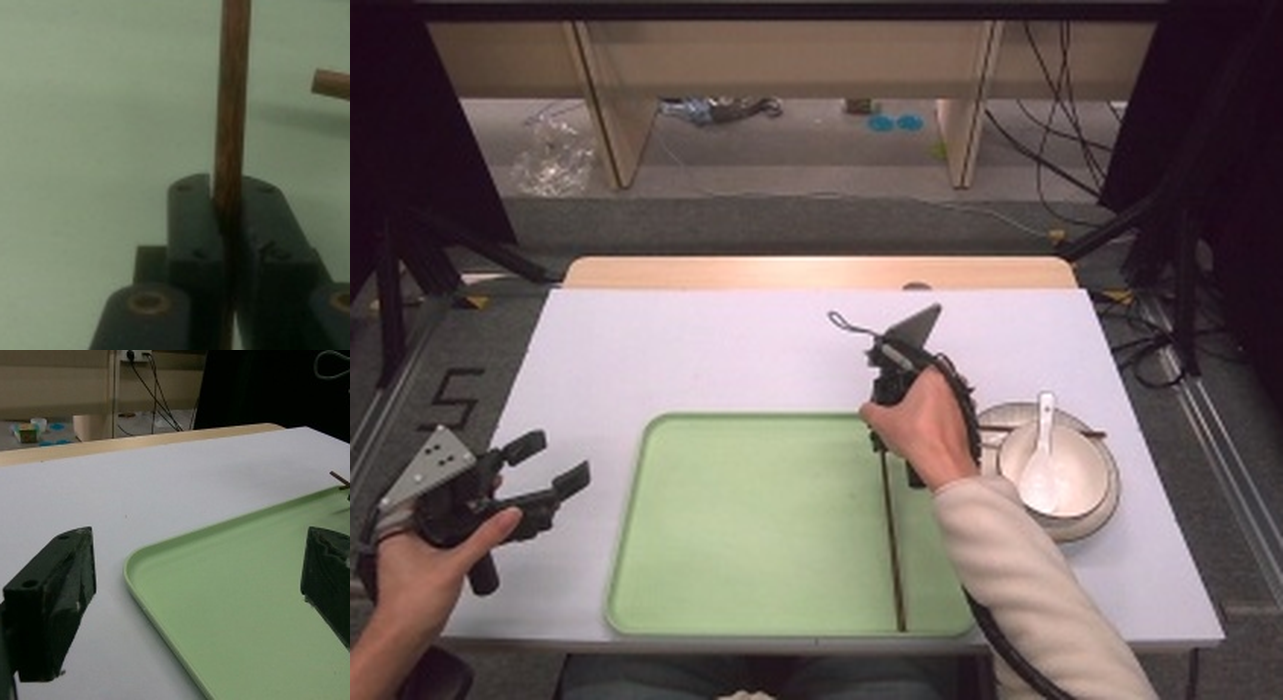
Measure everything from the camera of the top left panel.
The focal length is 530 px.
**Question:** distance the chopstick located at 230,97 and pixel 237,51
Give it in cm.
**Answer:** My estimate is 1.1 centimetres.

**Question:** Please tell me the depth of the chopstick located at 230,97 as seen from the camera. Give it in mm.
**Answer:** About 111 millimetres from the camera.

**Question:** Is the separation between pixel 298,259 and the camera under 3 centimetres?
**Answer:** No.

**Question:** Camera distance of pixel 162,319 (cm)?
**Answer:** I'd say 6.6 centimetres.

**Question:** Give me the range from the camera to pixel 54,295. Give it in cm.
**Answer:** I'd estimate 14.9 centimetres.

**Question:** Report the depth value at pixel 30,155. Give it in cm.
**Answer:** 14.1 centimetres, roughly.

